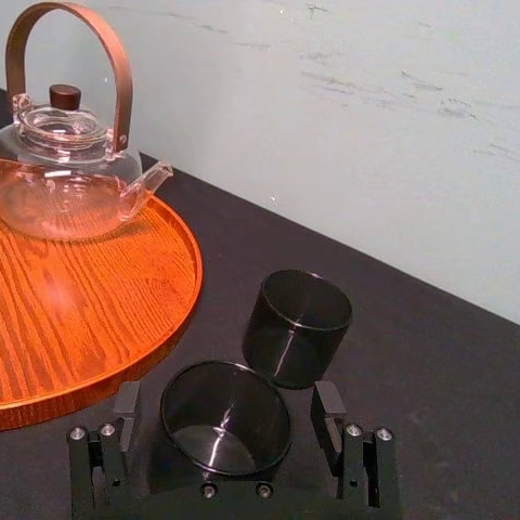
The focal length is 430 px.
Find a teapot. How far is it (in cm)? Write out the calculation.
Pixel: (64, 178)
Edge pixels: (15, 22), (99, 235)
Size in the image = sqrt((99 - 15)^2 + (235 - 22)^2) = 229 px
Physical size: about 18.6 cm
Distance from the camera = focal length * physical size / size in the image = 430 * 18.6 / 229 = 34.9 cm
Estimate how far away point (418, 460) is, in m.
0.270
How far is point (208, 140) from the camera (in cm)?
55.3
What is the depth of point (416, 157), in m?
0.433
